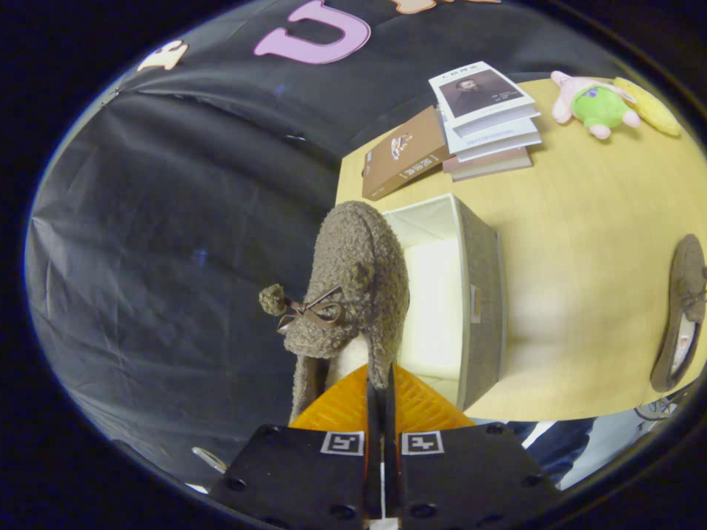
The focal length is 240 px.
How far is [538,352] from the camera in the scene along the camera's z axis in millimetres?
250

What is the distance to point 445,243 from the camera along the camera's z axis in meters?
0.413

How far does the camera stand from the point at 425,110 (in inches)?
17.93

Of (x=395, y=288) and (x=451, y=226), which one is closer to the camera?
(x=395, y=288)

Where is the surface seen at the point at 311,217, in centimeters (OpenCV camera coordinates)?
(-17.1, -21.9, 95.2)

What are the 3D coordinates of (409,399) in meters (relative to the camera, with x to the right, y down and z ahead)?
(0.024, 0.072, 0.094)

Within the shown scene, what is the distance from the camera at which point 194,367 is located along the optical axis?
0.552 meters

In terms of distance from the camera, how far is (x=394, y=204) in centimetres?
57.8

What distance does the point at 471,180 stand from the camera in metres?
0.411

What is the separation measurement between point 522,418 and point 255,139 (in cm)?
119.9

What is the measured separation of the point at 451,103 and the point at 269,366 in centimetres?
97.9

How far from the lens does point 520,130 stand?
0.263 m

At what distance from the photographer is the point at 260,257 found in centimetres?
79.4

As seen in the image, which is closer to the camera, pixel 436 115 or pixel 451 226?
pixel 451 226

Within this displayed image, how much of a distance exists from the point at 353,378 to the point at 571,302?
321 millimetres

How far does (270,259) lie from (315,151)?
0.575 metres

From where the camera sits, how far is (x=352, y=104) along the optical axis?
70.0cm

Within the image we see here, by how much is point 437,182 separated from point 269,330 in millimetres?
715

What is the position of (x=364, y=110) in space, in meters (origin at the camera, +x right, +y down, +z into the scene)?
(0.015, -0.662, 0.729)

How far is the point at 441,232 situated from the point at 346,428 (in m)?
0.361

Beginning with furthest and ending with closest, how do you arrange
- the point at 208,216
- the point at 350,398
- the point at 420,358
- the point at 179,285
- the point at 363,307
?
1. the point at 208,216
2. the point at 179,285
3. the point at 420,358
4. the point at 363,307
5. the point at 350,398

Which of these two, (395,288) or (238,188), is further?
(238,188)

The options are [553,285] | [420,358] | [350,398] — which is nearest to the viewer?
[350,398]
